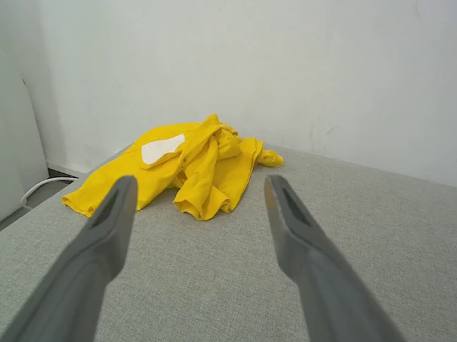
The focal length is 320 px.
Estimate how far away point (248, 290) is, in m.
0.26
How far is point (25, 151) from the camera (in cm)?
95.0
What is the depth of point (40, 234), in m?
0.34
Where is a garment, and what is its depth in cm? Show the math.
Pixel: (192, 157)
Edge pixels: (63, 200), (275, 152)
Span in pixels = √((275 − 63)² + (200 − 152)²) = 217 px
True span ≈ 28.2 cm
Depth = focal length × true span / span in pixels = 320 × 28.2 / 217 = 41.6 cm
